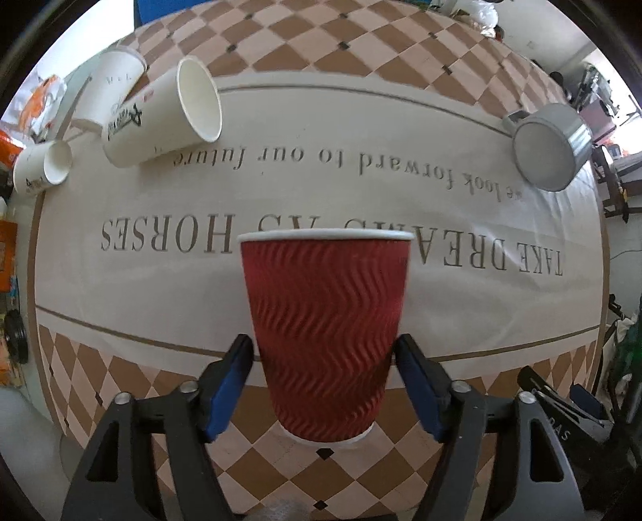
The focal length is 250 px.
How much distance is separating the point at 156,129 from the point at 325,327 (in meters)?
0.164

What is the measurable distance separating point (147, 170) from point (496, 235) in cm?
31.6

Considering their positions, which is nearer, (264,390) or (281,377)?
(281,377)

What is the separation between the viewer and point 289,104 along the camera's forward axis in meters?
0.172

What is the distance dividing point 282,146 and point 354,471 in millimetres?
281

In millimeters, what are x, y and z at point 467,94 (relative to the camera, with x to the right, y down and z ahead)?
(160, -197, 184)

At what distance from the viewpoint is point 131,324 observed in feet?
0.523

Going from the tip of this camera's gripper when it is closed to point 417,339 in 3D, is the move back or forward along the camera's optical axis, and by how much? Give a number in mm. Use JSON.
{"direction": "forward", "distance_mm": 42}

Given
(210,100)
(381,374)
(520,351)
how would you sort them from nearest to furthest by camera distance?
(381,374), (210,100), (520,351)

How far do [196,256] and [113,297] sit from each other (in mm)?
99

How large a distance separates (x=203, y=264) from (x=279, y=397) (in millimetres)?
112

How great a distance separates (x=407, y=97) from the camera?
0.179m

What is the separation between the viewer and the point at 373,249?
0.082 meters

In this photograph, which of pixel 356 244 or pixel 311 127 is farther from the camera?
pixel 311 127

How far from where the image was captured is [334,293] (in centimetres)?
8.2

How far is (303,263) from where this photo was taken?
0.266 ft

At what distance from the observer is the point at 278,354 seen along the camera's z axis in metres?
0.094

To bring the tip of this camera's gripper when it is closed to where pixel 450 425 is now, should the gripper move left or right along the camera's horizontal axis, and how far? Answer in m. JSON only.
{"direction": "right", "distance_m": 0.040}

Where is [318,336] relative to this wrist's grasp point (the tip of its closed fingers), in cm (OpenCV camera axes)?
(-0.1, -1.2, -4.5)

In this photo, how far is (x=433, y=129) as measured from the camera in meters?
0.179

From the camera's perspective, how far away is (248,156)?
16.9cm

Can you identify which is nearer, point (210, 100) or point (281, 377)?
point (281, 377)

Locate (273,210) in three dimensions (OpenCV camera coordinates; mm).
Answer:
(-35, -44, 169)

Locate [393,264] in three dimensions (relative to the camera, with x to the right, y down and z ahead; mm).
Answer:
(26, -3, 88)

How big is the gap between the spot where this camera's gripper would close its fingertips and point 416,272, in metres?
0.089

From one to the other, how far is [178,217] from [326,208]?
0.115m

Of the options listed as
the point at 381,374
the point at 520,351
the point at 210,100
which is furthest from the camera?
the point at 520,351
